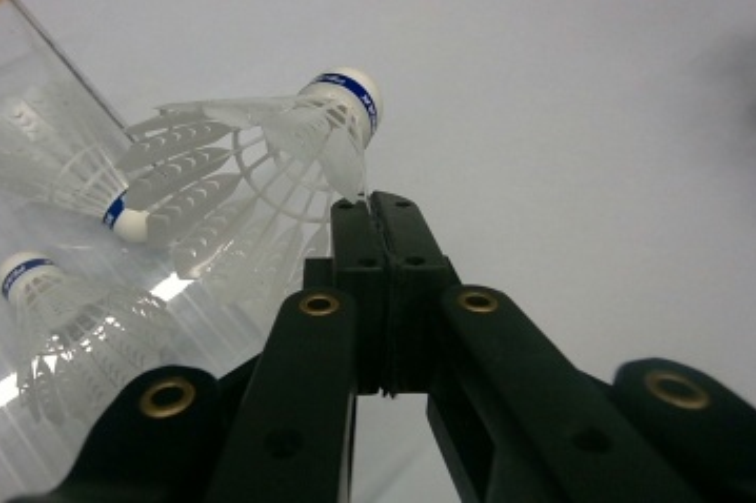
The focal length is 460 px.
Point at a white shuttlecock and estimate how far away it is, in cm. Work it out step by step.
Pixel: (95, 329)
Edge pixels: (47, 416), (94, 281)
Size in the image = sqrt((94 - 47)**2 + (416 - 281)**2) = 143 px
Actual size ~ 6.5 cm
Depth = focal length * actual size / size in the image = 460 * 6.5 / 143 = 20.9 cm
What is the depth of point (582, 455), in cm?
4.9
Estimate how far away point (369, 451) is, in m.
0.219
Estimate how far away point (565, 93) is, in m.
0.330
